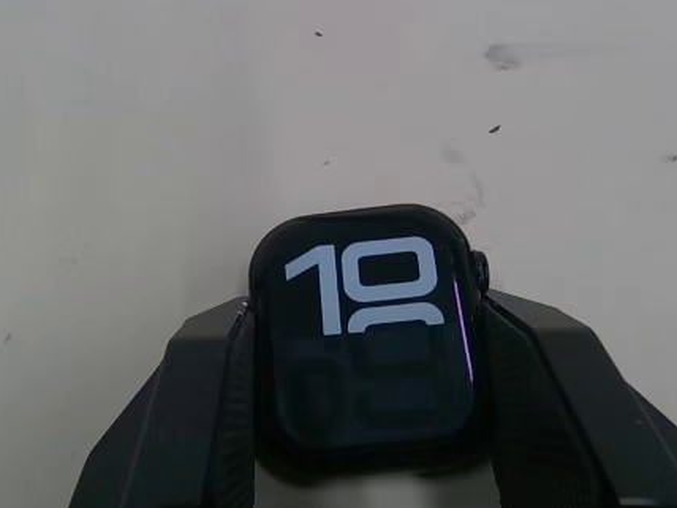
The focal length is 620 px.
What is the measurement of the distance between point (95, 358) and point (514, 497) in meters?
0.068

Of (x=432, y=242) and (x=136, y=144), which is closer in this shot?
(x=432, y=242)

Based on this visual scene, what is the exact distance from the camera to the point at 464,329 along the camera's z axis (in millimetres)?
93

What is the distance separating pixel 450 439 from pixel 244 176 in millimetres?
64

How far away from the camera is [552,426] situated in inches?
2.74

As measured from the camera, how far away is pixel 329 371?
9.1 centimetres

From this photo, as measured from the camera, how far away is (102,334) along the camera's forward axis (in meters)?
0.104

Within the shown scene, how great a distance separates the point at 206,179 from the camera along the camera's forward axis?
122 millimetres

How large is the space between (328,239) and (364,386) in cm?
2.4

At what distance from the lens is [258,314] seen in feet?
0.310

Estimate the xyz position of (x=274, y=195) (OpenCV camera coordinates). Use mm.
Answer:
(-13, -11, 120)

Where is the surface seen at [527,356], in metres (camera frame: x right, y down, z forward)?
(0.023, 0.013, 0.079)

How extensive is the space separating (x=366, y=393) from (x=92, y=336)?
4.8 centimetres

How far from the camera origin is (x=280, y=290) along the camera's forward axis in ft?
0.314

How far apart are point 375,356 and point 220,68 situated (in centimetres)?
8.0

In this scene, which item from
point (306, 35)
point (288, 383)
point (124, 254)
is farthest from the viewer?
point (306, 35)

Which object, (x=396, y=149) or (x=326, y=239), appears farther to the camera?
(x=396, y=149)

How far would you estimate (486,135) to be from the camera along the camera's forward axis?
0.423 feet

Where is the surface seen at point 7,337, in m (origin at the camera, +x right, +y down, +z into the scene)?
(-0.057, 0.014, 0.103)

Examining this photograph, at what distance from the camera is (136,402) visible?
68 mm

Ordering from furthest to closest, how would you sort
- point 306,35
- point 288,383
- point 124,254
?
point 306,35
point 124,254
point 288,383

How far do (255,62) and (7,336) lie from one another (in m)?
0.078

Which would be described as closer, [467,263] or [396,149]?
[467,263]
